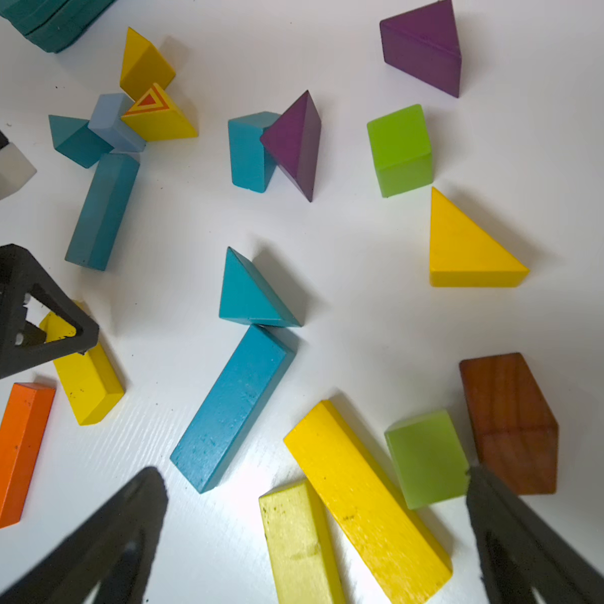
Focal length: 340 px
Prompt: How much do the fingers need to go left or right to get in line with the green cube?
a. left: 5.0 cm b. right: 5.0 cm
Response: b

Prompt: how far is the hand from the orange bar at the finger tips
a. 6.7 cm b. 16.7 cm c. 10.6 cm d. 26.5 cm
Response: d

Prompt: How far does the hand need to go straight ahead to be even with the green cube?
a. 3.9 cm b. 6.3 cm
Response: a

